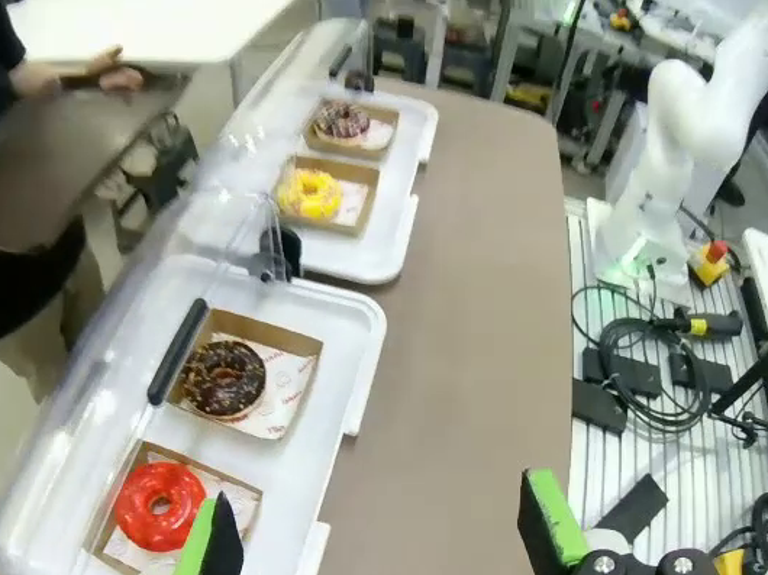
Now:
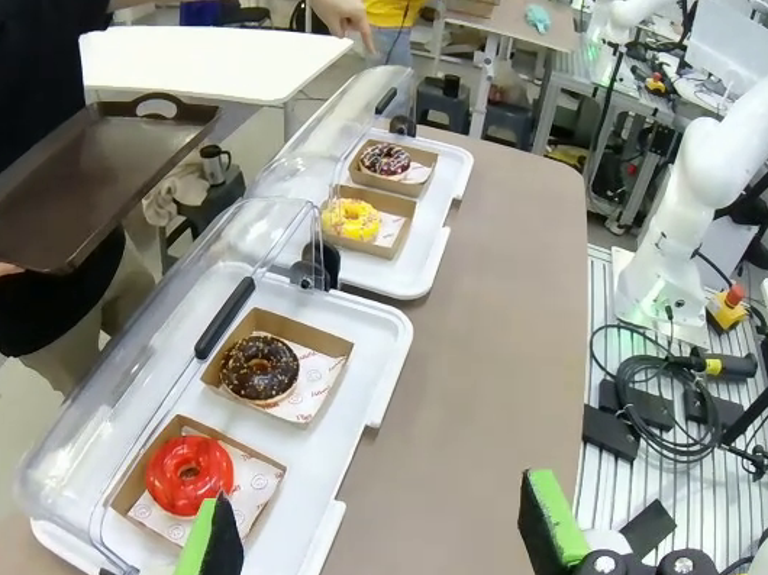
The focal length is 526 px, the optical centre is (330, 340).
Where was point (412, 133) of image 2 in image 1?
[369, 89]
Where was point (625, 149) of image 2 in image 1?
[588, 86]
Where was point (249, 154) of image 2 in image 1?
[198, 115]
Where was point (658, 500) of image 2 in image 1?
[649, 474]
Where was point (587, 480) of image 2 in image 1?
[576, 458]
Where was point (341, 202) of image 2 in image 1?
[297, 174]
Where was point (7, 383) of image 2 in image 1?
out of view
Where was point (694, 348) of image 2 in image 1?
[678, 308]
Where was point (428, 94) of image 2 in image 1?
[381, 37]
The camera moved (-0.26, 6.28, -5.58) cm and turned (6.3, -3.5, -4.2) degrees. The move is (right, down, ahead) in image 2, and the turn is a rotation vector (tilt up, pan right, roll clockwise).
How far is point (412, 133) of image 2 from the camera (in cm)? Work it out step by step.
Same point in image 1: (369, 89)
Lens distortion: too large to triangulate
Depth by eye ~ 99.4 cm
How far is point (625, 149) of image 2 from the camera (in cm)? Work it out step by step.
Same point in image 1: (588, 86)
Lens distortion: too large to triangulate
Depth by eye ~ 257.6 cm
